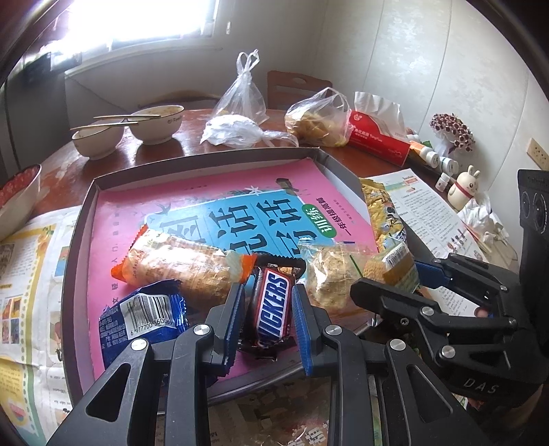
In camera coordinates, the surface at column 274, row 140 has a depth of 29.9 centimetres.
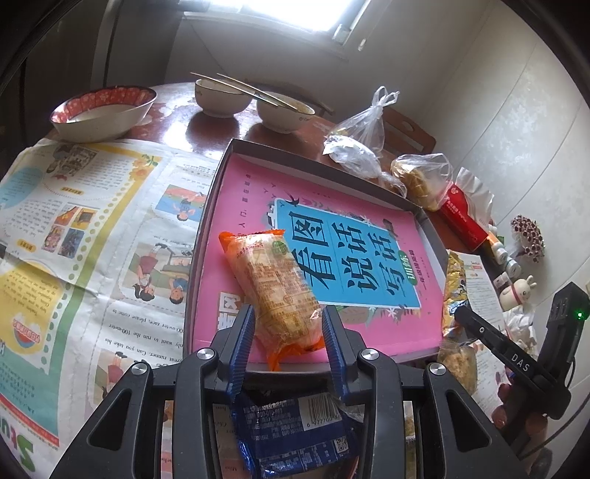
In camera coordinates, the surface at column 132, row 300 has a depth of 12.4 centimetres.
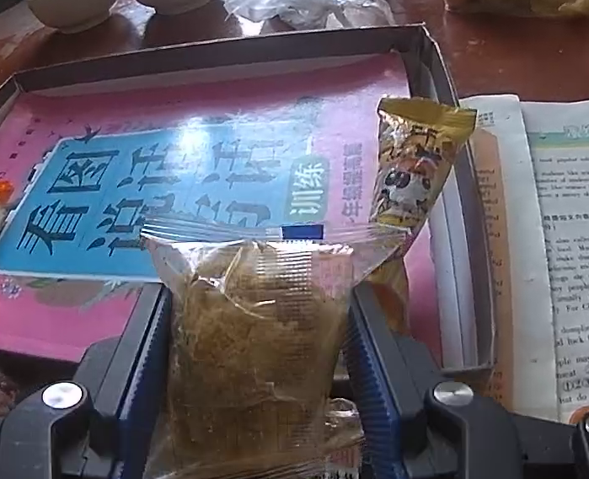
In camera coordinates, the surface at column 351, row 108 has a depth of 28.2 centimetres.
